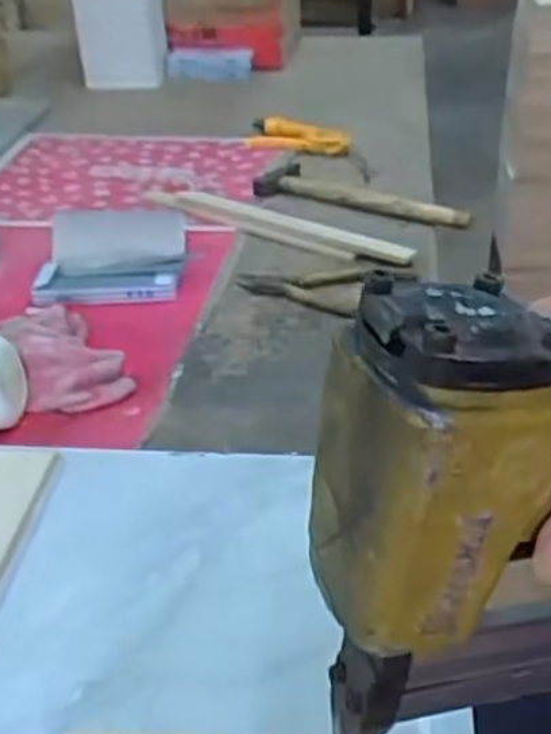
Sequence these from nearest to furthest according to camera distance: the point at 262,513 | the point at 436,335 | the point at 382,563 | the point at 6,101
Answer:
the point at 436,335
the point at 382,563
the point at 262,513
the point at 6,101

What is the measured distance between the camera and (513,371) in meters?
0.221

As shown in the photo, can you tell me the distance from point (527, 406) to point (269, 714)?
24.4cm

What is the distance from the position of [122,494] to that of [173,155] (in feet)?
2.130

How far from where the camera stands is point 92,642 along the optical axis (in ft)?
1.481

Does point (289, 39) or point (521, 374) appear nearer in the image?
point (521, 374)

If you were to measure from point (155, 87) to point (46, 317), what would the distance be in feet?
2.610

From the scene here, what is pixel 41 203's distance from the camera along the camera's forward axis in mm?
1009

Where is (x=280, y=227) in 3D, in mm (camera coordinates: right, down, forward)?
(7, -139, 903)

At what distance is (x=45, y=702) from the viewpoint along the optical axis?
0.418 metres

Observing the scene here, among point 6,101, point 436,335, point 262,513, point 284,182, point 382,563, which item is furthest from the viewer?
point 6,101

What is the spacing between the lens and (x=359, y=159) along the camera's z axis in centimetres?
108.2

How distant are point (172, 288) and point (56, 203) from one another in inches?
11.24

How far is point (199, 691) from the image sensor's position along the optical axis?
0.420 m

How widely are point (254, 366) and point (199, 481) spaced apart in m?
0.158

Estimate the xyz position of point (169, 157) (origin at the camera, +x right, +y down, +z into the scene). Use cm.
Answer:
(-12.5, -25.2, 110.7)

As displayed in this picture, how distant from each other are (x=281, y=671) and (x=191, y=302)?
429 mm

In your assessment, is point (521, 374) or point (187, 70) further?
point (187, 70)

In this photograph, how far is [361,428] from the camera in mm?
233

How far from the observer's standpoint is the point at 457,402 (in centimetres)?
21.9

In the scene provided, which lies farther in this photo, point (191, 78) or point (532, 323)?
point (191, 78)

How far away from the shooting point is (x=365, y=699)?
11.27 inches

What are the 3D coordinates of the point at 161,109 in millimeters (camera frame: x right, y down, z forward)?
(-170, -389, 1403)
